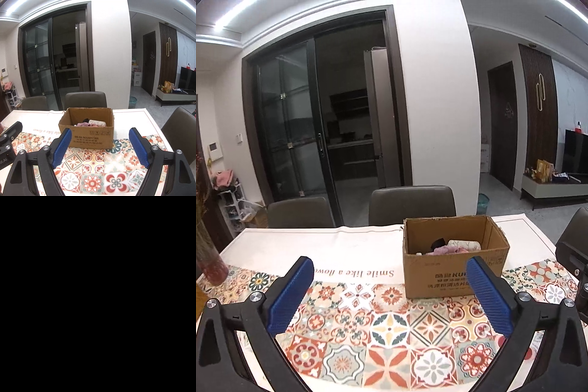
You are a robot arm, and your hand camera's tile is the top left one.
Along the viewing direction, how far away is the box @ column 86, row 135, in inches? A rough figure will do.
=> That's 14 in.
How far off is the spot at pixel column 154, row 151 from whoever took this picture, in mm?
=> 65 mm.
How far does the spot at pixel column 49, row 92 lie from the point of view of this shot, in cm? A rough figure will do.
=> It's 172 cm away.
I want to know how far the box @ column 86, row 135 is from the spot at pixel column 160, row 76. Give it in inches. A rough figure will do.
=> I get 101 in.
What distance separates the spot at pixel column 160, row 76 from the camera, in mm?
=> Roughly 2071 mm from the viewpoint.
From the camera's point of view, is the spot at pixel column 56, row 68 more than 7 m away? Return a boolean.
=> false
